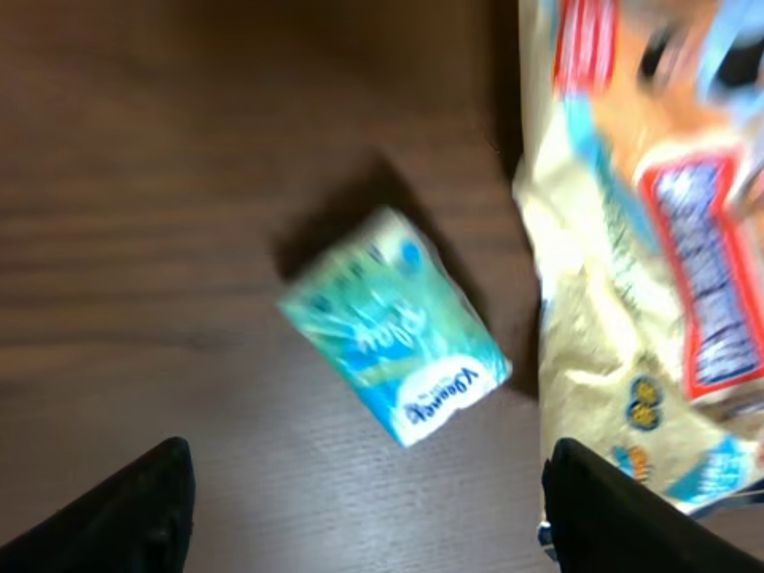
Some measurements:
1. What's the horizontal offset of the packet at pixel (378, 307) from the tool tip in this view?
0.5 centimeters right
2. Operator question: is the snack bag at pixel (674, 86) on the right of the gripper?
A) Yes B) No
A
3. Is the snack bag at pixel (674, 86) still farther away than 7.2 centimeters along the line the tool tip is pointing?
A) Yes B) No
A
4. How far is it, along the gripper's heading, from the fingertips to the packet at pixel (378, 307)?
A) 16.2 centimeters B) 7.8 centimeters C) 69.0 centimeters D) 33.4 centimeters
B
